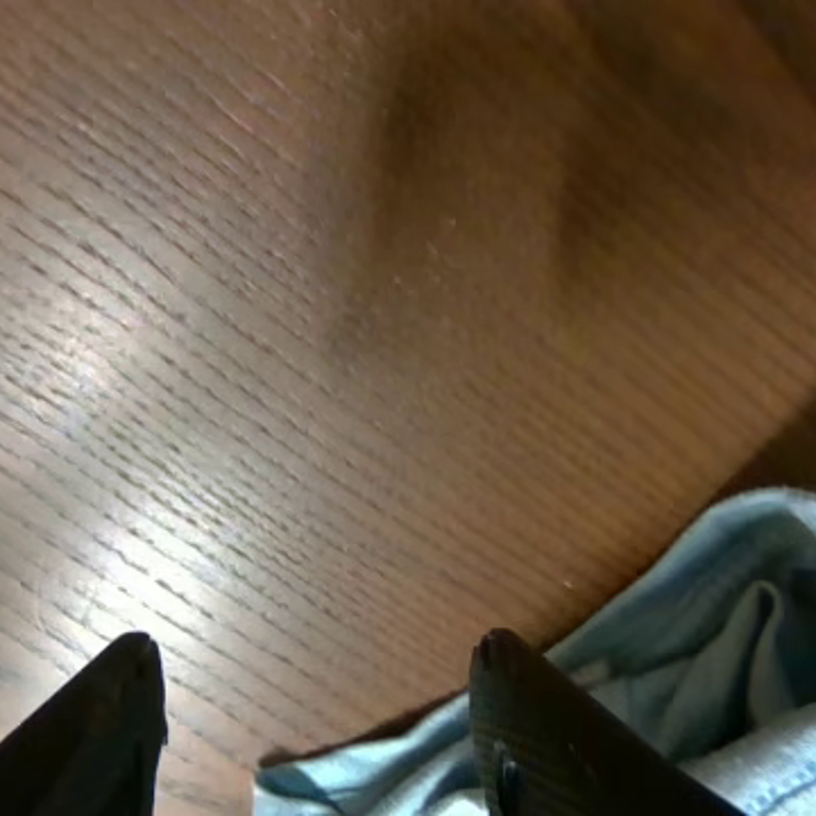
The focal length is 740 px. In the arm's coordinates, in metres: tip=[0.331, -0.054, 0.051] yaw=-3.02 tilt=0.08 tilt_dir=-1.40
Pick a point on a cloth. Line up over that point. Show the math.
Cloth: pixel (805, 667)
Going straight down, the gripper lands at: (314, 463)
Error right in the picture ≈ 0.106 m
Error up in the picture ≈ -0.041 m
Picture right, in the arm's axes = (cos(yaw), sin(yaw)) = (cos(-3.02), sin(-3.02)) = (-0.993, -0.121)
Picture up, in the arm's axes = (-sin(yaw), cos(yaw)) = (0.121, -0.993)
Move = error right · picture right + error up · picture up = 0.106 · (-0.993, -0.121) + (-0.041) · (0.121, -0.993) = (-0.110, 0.028) m
Goal = tip + move = (0.331, -0.054) + (-0.110, 0.028) = (0.221, -0.026) m
Length of the move = √((-0.110)² + 0.028²) = 0.114 m
Lined up already (within 0.02 m)? 0.114 ≥ 0.02, so no
